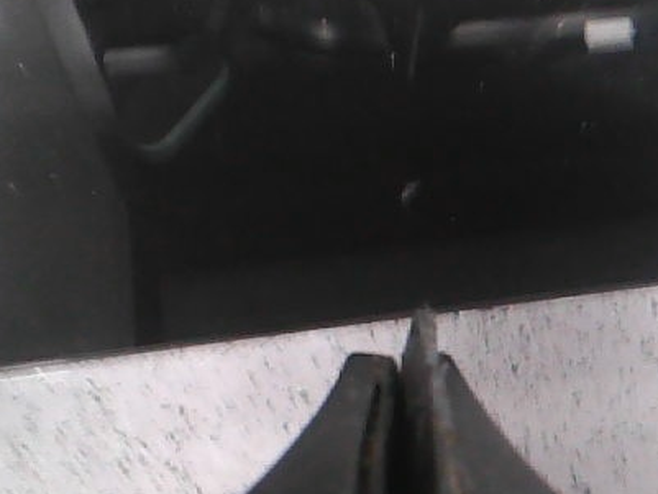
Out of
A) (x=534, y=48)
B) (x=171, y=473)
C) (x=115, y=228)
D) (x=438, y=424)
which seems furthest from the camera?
(x=534, y=48)

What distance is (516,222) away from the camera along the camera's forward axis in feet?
0.939

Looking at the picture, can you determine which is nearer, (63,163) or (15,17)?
(63,163)

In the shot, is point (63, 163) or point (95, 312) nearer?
point (95, 312)

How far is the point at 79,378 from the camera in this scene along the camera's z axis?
0.874ft

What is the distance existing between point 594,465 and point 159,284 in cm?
15.5

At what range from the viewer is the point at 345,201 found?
0.290 meters

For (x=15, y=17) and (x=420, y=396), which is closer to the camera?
(x=420, y=396)

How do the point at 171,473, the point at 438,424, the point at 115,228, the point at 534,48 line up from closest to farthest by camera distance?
1. the point at 438,424
2. the point at 171,473
3. the point at 115,228
4. the point at 534,48

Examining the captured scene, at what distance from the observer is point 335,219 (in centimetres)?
28.7

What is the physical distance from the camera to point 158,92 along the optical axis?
30.9cm

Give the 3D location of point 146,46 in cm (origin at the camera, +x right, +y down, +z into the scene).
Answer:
(-6.9, -7.7, 31.7)

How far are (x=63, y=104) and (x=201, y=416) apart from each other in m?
0.128

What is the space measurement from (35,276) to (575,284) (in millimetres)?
183

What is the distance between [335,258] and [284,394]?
5.0 cm

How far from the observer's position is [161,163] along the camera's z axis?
0.296 metres

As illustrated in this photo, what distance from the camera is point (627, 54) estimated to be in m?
0.317

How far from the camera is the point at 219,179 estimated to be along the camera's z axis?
11.53 inches

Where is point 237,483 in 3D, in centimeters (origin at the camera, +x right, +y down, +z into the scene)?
(-2.8, 7.2, 25.3)

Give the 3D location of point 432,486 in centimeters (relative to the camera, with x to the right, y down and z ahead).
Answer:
(1.1, 2.5, 8.3)

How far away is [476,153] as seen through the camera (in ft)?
0.978

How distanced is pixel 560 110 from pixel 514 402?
0.117m

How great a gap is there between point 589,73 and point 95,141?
0.191 metres
